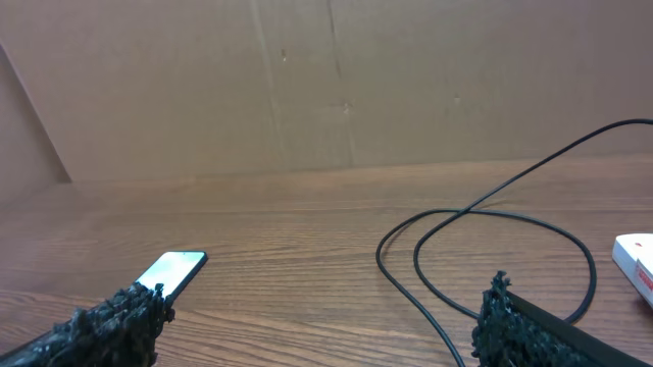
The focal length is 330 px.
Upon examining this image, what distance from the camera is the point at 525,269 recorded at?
338 mm

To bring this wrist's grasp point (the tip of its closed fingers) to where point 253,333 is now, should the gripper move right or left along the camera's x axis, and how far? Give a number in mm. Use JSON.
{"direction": "left", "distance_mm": 70}

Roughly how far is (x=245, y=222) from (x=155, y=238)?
153mm

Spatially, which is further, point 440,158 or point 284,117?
point 284,117

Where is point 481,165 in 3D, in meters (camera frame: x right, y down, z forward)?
(0.268, -0.028, 0.564)

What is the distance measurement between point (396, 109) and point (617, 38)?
1.041 ft

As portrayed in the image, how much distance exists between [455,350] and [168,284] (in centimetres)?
33.3

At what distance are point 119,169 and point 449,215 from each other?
809mm

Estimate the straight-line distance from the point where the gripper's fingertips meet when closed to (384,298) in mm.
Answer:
266

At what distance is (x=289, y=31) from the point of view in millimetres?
582

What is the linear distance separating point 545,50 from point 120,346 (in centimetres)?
60.4

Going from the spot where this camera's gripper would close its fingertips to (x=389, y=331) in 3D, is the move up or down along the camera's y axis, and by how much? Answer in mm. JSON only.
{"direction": "down", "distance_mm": 102}

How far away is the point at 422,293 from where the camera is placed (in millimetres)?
335

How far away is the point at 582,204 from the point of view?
0.417 m

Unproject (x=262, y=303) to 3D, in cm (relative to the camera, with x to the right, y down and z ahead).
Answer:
(-6.7, 13.4, 36.4)

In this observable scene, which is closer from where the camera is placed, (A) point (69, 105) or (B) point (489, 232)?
(B) point (489, 232)

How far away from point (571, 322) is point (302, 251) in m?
0.288

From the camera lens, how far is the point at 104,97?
2.502 ft

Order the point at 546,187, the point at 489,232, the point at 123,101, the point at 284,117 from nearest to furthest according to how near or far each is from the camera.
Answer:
the point at 489,232, the point at 546,187, the point at 284,117, the point at 123,101

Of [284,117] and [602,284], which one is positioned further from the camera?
[284,117]

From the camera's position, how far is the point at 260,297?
1.224ft

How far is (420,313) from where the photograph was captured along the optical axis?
31.4cm

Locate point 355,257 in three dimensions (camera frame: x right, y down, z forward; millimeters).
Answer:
(39, 93, 407)

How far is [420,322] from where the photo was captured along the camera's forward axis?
304 mm

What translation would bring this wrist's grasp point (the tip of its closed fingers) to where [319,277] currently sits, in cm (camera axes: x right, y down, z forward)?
(-0.5, 7.7, 29.1)

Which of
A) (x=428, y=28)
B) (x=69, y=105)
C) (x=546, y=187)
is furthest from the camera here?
(x=69, y=105)

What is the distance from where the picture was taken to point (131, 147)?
80.6cm
